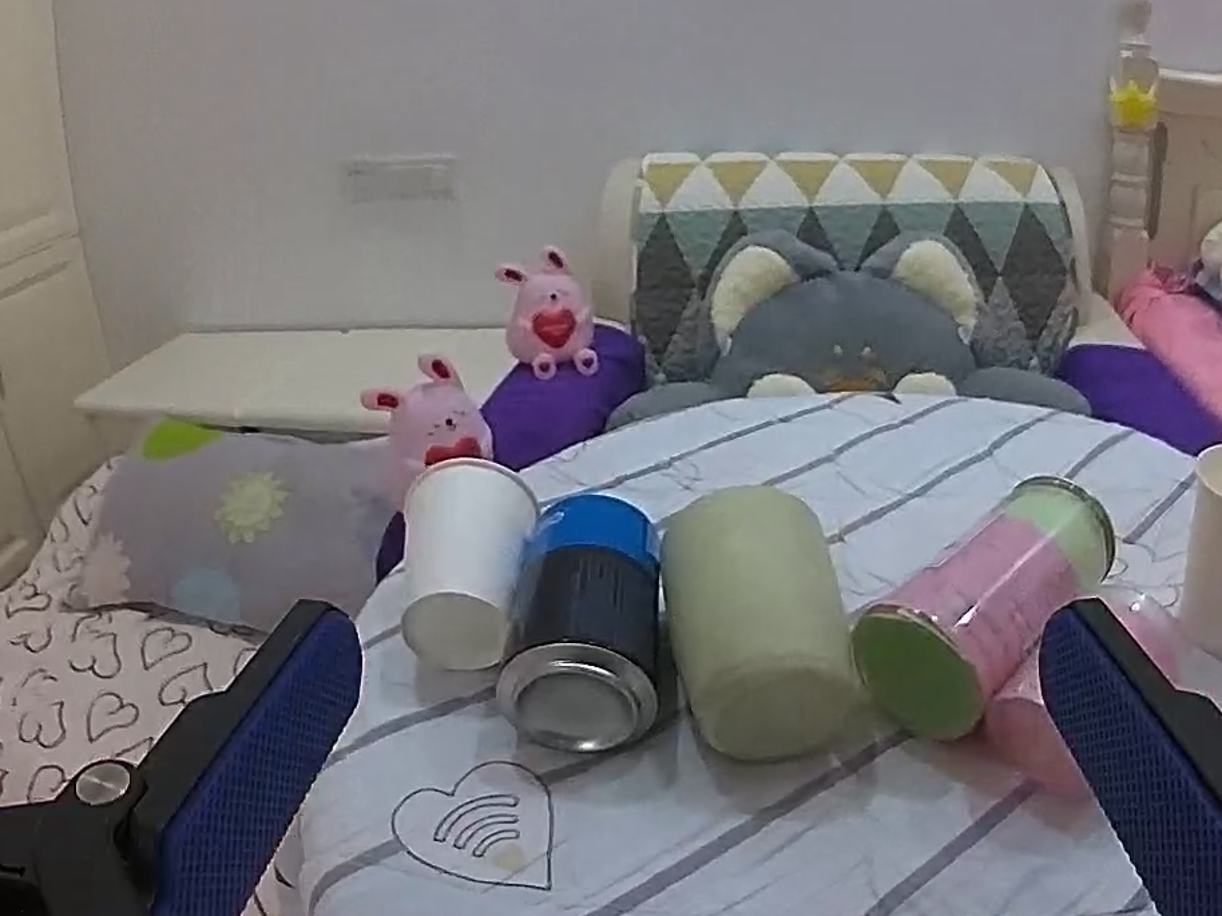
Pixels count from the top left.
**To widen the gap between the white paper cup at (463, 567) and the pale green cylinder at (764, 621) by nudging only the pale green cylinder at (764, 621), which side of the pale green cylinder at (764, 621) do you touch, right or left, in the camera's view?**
Left

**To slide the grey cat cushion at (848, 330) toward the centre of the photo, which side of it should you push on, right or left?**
Right

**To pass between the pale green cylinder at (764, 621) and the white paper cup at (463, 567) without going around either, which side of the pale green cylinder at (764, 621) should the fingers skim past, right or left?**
Left

